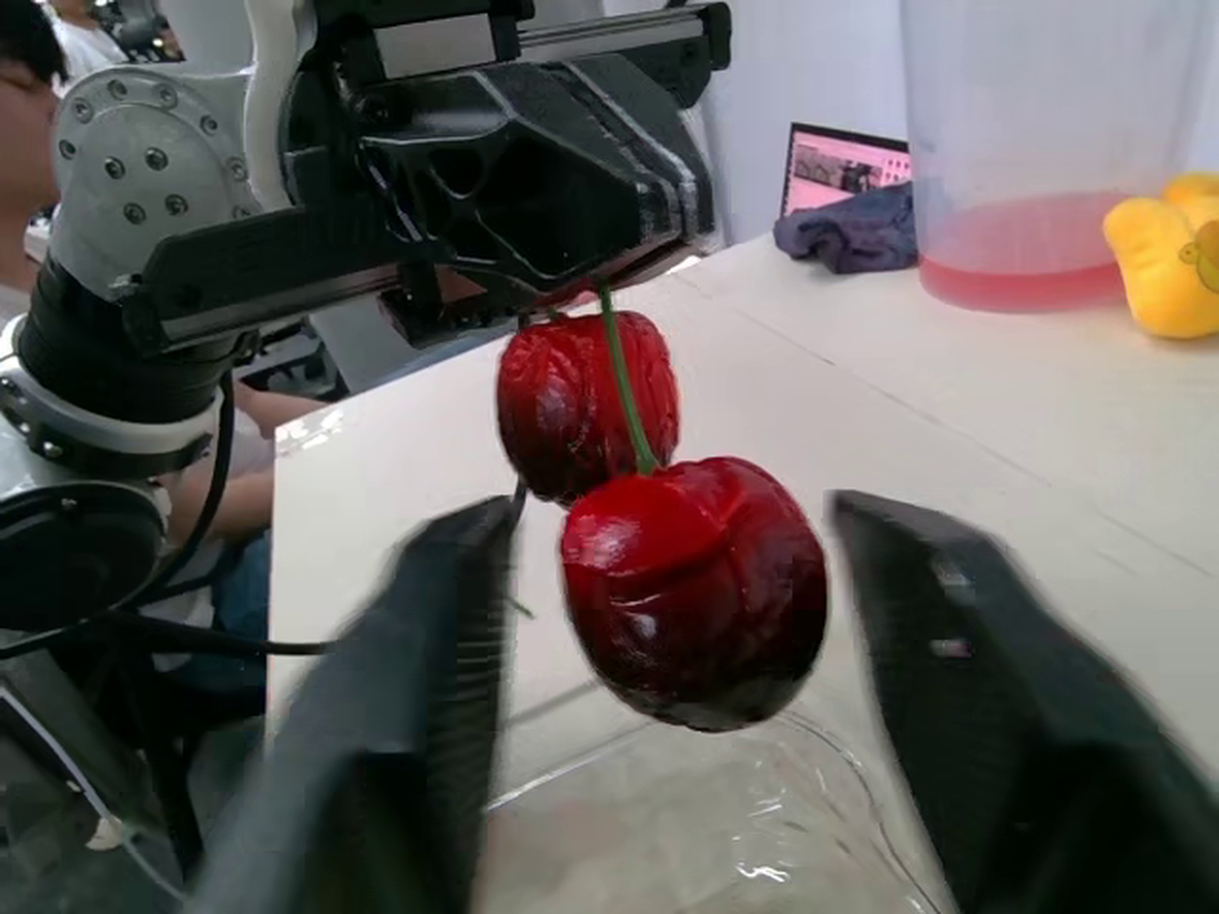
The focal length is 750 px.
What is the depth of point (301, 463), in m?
0.623
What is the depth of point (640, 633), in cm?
8.0
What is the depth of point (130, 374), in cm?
23.8
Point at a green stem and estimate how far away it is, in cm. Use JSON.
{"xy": [637, 442], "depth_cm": 10.1}
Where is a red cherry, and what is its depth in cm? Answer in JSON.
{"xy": [696, 560], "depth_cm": 7.9}
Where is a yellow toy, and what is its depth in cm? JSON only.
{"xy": [1162, 238], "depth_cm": 42.9}
